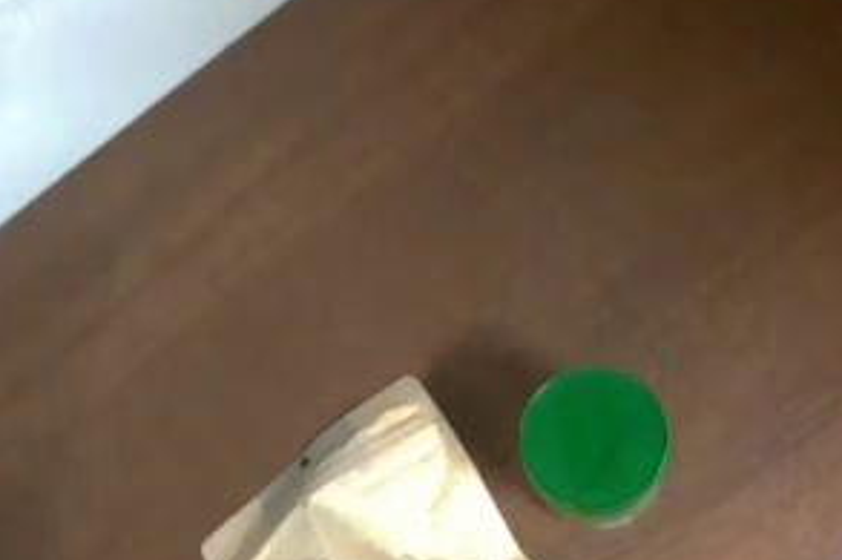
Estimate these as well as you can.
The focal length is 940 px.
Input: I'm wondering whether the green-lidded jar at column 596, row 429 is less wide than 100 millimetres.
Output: Yes.
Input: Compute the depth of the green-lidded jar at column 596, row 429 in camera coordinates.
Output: 416 millimetres.
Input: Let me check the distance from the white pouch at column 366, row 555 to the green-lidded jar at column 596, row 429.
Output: 136 millimetres.
